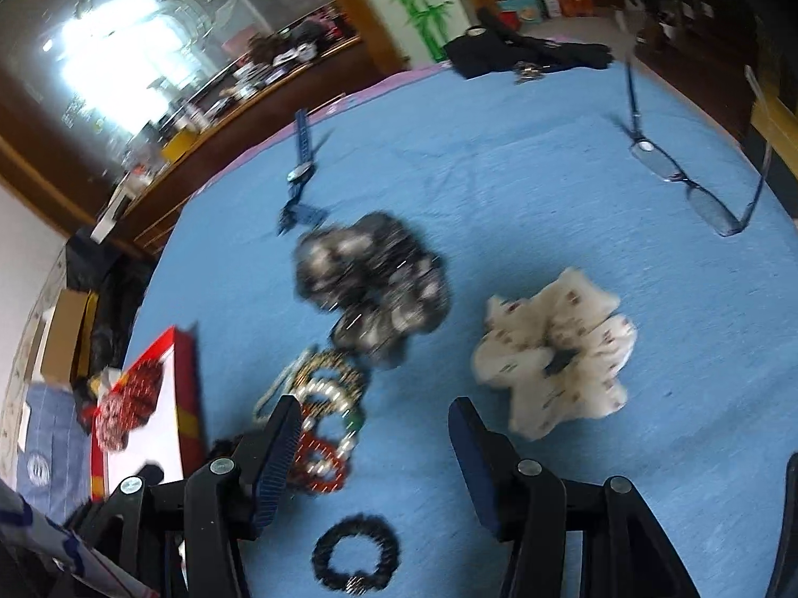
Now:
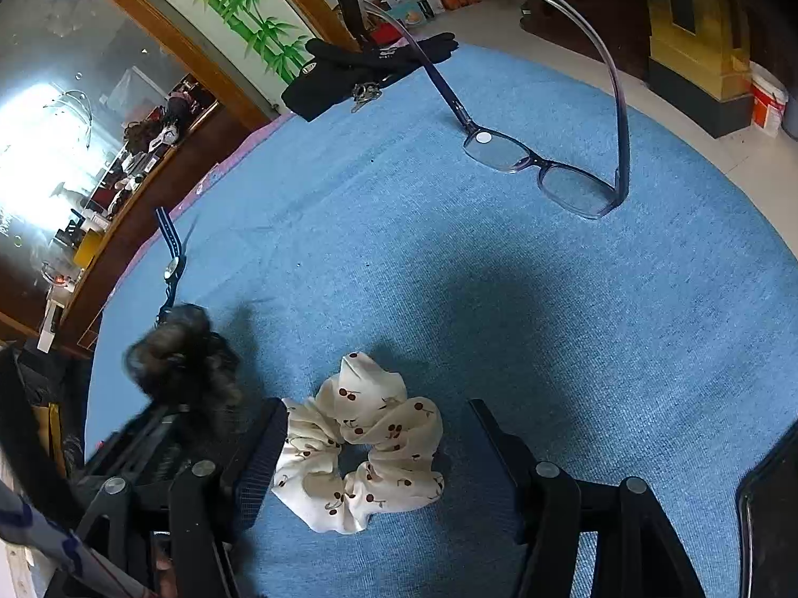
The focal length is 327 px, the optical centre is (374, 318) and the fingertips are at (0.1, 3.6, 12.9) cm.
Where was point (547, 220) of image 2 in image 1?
[692, 225]
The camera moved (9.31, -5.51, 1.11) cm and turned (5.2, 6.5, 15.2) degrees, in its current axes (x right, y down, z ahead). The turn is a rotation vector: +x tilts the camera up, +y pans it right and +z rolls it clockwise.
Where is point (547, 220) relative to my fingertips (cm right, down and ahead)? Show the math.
Same point in image 1: (692, 225)
Lens distortion: too large to triangulate
Depth ≈ 16.9 cm
Right of the camera ≈ 10.4 cm
Down from the camera ≈ -5.9 cm
From the fingertips = (right, down, depth) - fingertips = (10.4, -5.9, 16.9) - (0.1, 3.6, 12.9) = (10.3, -9.5, 4.0) cm
Is that point where the fingertips would close? no
